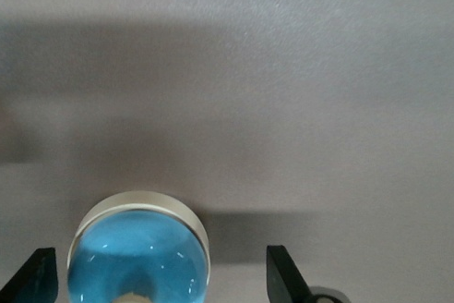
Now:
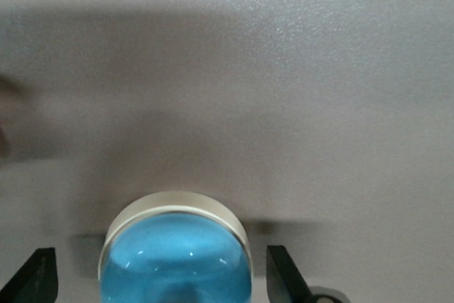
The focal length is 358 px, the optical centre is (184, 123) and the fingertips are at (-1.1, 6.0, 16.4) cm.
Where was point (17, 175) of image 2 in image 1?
out of view
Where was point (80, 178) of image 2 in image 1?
[51, 180]
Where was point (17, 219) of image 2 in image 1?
out of view
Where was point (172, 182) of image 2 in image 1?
[137, 182]
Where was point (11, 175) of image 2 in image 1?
out of view
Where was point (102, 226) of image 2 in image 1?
[73, 224]
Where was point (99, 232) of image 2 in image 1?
[70, 229]
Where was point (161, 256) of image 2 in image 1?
[123, 249]
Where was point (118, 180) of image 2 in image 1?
[87, 181]
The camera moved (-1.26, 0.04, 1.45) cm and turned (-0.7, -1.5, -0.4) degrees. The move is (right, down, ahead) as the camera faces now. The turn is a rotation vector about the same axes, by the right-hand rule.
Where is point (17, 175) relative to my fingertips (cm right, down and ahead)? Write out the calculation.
In image 1: out of view, so can't triangulate
Depth by eye ≈ 14.5 cm
Right of the camera = (x - centre x) * depth / focal length = (17 - 184) * 14.5 / 358 = -6.8 cm
Down from the camera = (y - centre y) * depth / focal length = (175 - 123) * 14.5 / 358 = 2.1 cm
Offset = (right, down, depth) - fingertips = (-6.8, 2.1, 14.5) - (-1.1, 6.0, 16.4) = (-5.7, -3.9, -1.9) cm
Between the fingers? no
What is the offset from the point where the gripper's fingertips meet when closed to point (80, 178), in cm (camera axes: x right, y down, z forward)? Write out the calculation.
In image 1: (51, 180)
Lens distortion: small
Corrected for the turn = (51, 180) rotated by (0.7, 1.5, 0.4) degrees = (61, 174)
Disparity in x = 61 - 80 = -19 px
Pixels from centre = 61 - 184 = -123 px
Depth = (focal length * move right - pixels from centre * move ahead) / disparity = (358 * (-1.26) - (-123) * 1.45) / (-19) = (-451.08 - (-178.35)) / (-19) = -272.73 / (-19) = 14.4 cm
Right of the camera = (x - centre x) * depth / focal length = (80 - 184) * 14.4 / 358 = -4.2 cm
Down from the camera = (y - centre y) * depth / focal length = (178 - 123) * 14.4 / 358 = 2.2 cm
Offset = (right, down, depth) - fingertips = (-4.2, 2.2, 14.4) - (-1.1, 6.0, 16.4) = (-3.1, -3.8, -2.0) cm
Between the fingers? no
